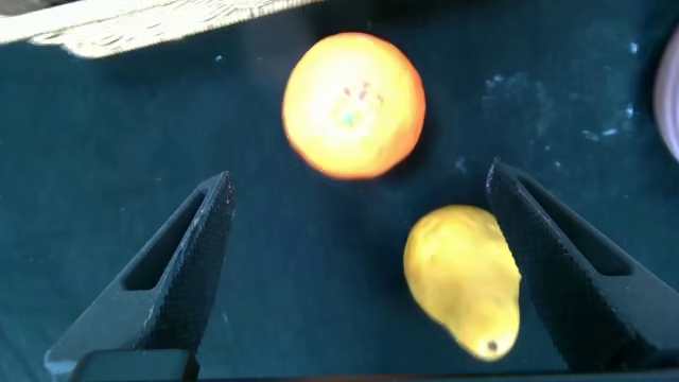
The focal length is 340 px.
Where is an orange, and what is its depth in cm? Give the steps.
Pixel: (354, 91)
Edge pixels: (303, 157), (405, 55)
Span in pixels = √((405 - 303)² + (157 - 55)²) = 144 px
Physical span ≈ 6.6 cm
Distance from the camera = focal length · physical span / span in pixels = 340 · 6.6 / 144 = 15.6 cm
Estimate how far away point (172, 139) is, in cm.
22.5
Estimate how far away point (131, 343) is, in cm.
6.2
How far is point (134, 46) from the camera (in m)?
0.205
